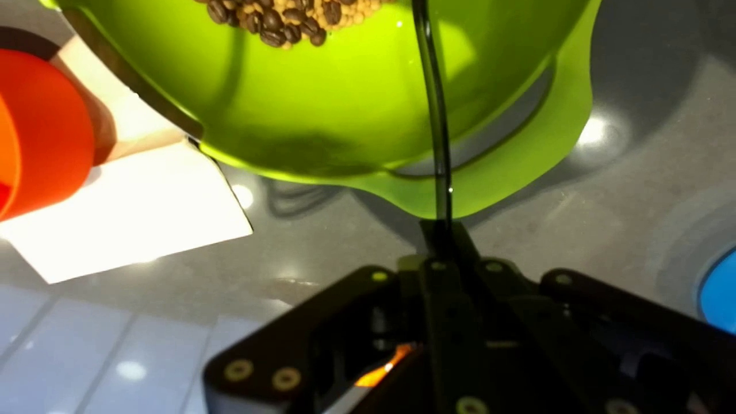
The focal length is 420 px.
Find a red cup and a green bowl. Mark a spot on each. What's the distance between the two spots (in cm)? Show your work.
Red cup: at (51, 132), depth ~ 20.1 cm
Green bowl: at (327, 110), depth ~ 20.9 cm
Offset in the image plane ~ 13.1 cm
Depth offset = 20.9 - 20.1 = 0.8 cm
Distance = sqrt(offset in the image plane**2 + depth offset**2) = sqrt(13.1**2 + 0.8**2) = 13.1 cm
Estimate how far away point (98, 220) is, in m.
0.28
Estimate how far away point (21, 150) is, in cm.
18.5
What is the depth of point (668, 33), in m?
0.23
